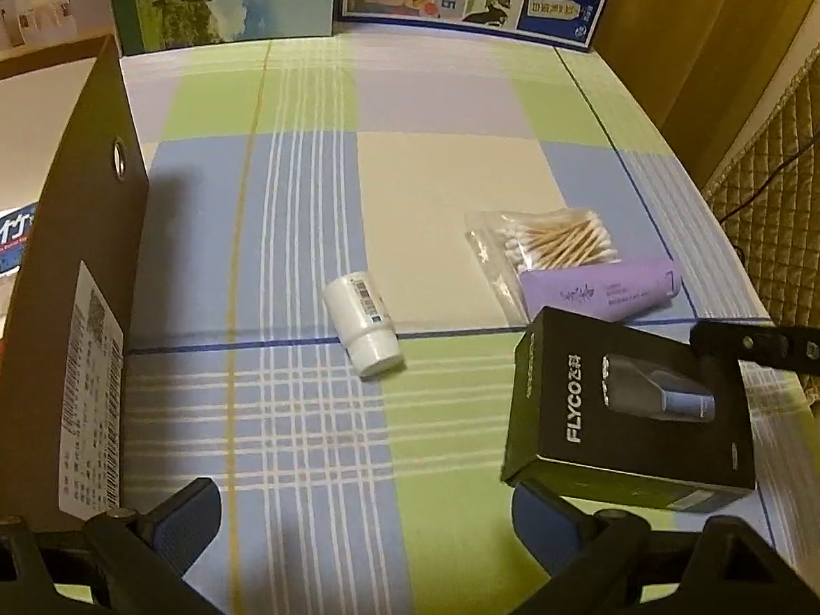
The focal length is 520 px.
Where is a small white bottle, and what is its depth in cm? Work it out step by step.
Location: (359, 315)
Endpoints: (341, 276), (384, 370)
Size in pixels = sqrt((384 - 341)^2 + (370 - 276)^2) = 103 px
True size ≈ 5.1 cm
Distance = focal length * true size / size in pixels = 520 * 5.1 / 103 = 25.7 cm
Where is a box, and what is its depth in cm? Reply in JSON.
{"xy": [622, 415], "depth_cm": 21.4}
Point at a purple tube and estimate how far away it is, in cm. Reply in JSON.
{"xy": [610, 292], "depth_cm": 27.6}
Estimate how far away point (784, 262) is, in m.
0.61
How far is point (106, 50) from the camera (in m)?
0.20
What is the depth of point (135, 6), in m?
0.35
